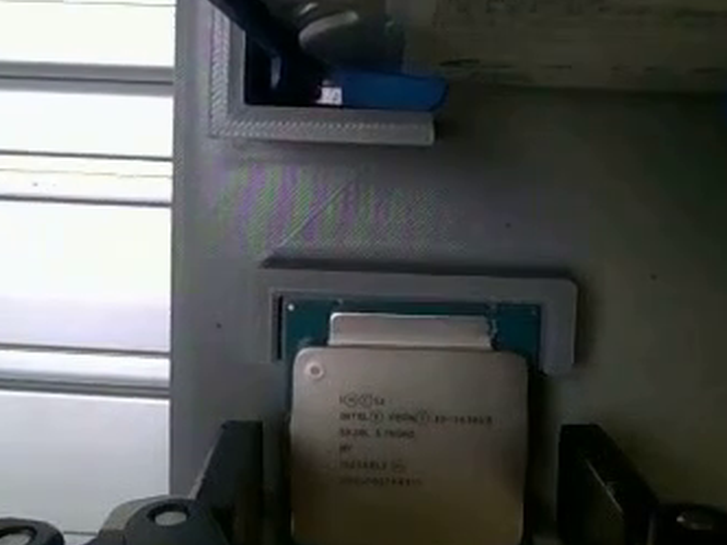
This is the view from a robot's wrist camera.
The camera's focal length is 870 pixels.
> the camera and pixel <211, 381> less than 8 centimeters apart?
no
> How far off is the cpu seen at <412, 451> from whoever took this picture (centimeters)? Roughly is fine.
15 centimeters
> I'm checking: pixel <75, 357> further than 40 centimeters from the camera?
no
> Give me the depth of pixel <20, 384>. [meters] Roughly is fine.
0.18 meters
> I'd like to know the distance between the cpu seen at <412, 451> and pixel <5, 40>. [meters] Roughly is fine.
0.11 meters
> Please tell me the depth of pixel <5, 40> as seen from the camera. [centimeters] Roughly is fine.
16 centimeters
